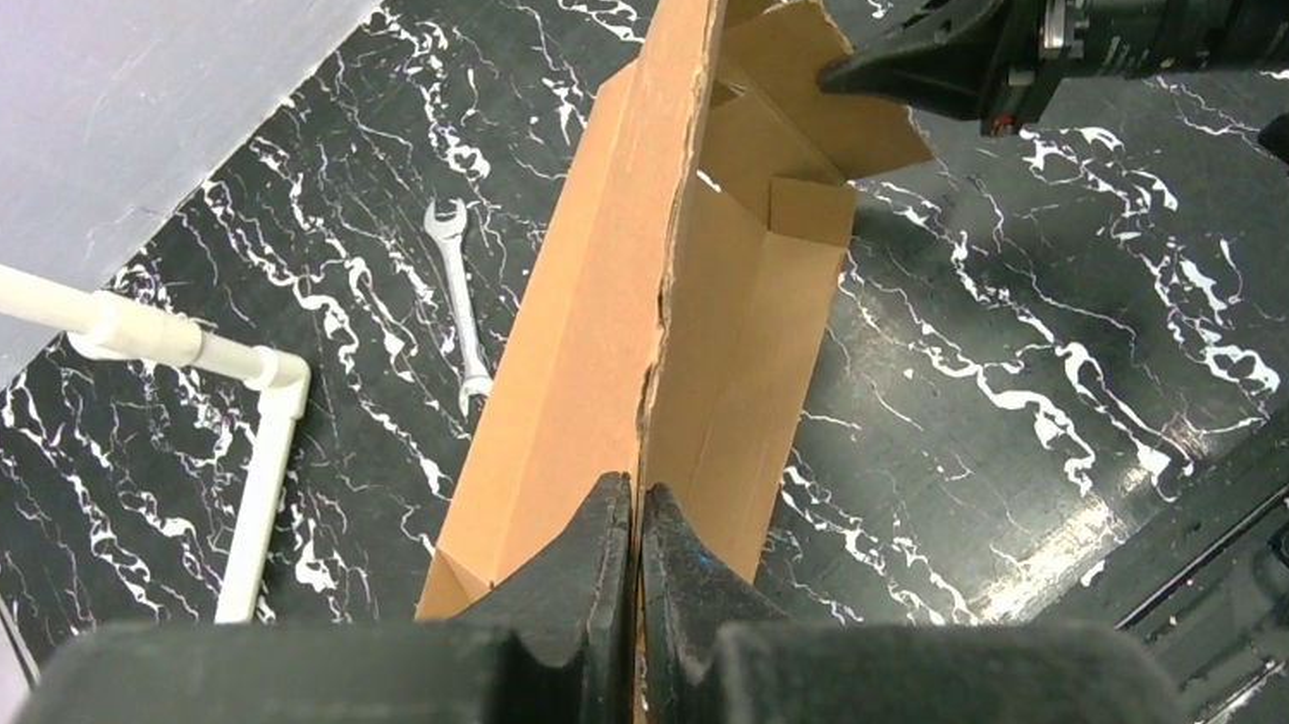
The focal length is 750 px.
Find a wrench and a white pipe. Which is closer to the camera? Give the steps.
Wrench: at (443, 227), depth ≈ 59.2 cm
White pipe: at (119, 331), depth ≈ 44.2 cm
Depths: 44.2 < 59.2
Closer: white pipe
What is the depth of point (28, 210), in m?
0.59
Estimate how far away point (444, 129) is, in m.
0.61
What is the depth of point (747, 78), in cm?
39.0
